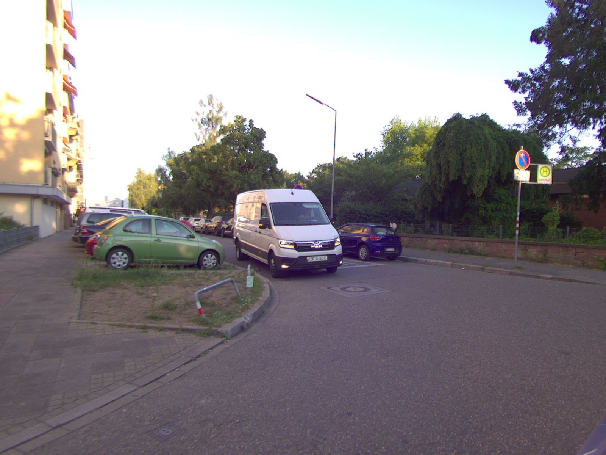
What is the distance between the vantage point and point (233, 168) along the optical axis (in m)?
44.7

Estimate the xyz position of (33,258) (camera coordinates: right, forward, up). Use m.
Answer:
(-8.23, 11.96, -0.90)

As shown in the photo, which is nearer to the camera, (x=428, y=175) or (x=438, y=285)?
(x=438, y=285)

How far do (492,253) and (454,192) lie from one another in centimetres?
424

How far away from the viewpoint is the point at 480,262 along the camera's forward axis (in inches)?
492

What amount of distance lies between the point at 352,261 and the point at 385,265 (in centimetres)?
134

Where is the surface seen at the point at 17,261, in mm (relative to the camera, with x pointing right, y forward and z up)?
(-8008, 10981, -916)

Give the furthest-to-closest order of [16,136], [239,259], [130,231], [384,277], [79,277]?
[16,136]
[239,259]
[130,231]
[384,277]
[79,277]

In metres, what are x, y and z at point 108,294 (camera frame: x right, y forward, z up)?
(-3.61, 7.20, -1.19)

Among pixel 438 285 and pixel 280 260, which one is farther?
pixel 280 260

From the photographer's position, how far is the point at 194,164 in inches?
1707

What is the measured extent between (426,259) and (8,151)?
22974 mm

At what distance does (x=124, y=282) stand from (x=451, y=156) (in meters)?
12.3

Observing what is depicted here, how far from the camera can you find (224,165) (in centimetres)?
4345

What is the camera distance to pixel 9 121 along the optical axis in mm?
21686

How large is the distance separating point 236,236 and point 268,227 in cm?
425

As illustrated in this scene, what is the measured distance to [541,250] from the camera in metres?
13.0

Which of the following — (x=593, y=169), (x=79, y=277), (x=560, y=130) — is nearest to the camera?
(x=79, y=277)

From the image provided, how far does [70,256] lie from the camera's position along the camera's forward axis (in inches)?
515

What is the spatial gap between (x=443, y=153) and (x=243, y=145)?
31650 mm

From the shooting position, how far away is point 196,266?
11.6m

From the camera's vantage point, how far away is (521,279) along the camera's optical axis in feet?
31.4

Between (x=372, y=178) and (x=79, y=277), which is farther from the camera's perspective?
(x=372, y=178)
